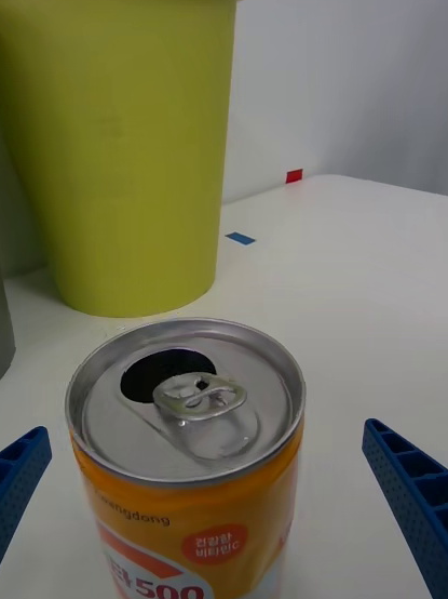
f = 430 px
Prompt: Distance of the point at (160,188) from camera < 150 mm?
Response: no

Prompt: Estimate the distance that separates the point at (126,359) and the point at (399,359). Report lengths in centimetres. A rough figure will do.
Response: 26 cm

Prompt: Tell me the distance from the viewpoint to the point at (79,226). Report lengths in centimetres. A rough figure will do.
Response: 32 cm

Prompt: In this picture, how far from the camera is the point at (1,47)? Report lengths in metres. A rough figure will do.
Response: 0.26 m

